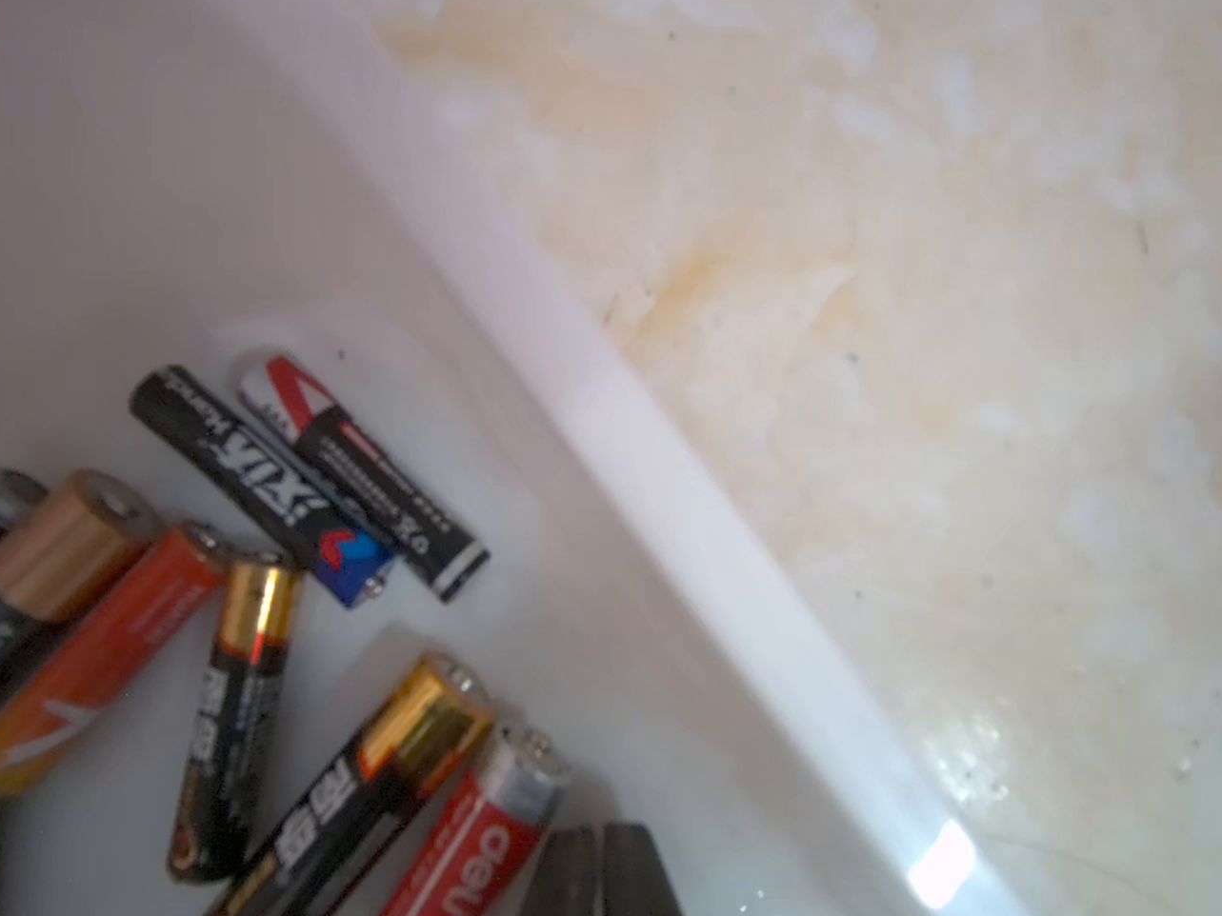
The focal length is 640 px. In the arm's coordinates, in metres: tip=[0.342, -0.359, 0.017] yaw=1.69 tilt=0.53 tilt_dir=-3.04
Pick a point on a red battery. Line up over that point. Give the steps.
Red battery: at (450, 893)
Going straight down, the gripper lands at: (589, 859)
Offset right in the image: about -0.018 m
Offset up in the image: about -0.001 m
Image right, in the arm's axes = (cos(yaw), sin(yaw)) = (cos(1.69), sin(1.69)) = (-0.119, 0.993)
Image up, in the arm's axes = (-sin(yaw), cos(yaw)) = (-0.993, -0.119)
Move = offset right * image right + offset up * image up = -0.018 * (-0.119, 0.993) + (-0.001) * (-0.993, -0.119) = (0.003, -0.018) m
Target = tip + move = (0.342, -0.359) + (0.003, -0.018) = (0.345, -0.377) m
Distance to move = sqrt(0.003^2 + (-0.018)^2) = 0.018 m
Lined up before the move (within 0.02 m)? 0.018 < 0.02, so yes
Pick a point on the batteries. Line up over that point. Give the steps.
Batteries: at (253, 714)
Going straight down, the gripper lands at: (589, 859)
Offset right in the image: about -0.048 m
Offset up in the image: about 0.021 m
Image right, in the arm's axes = (cos(yaw), sin(yaw)) = (cos(1.69), sin(1.69)) = (-0.119, 0.993)
Image up, in the arm's axes = (-sin(yaw), cos(yaw)) = (-0.993, -0.119)
Move = offset right * image right + offset up * image up = -0.048 * (-0.119, 0.993) + 0.021 * (-0.993, -0.119) = (-0.015, -0.050) m
Target = tip + move = (0.342, -0.359) + (-0.015, -0.050) = (0.327, -0.409) m
Distance to move = sqrt((-0.015)^2 + (-0.050)^2) = 0.052 m
Lined up before the move (within 0.02 m)? 0.052 >= 0.02, so no
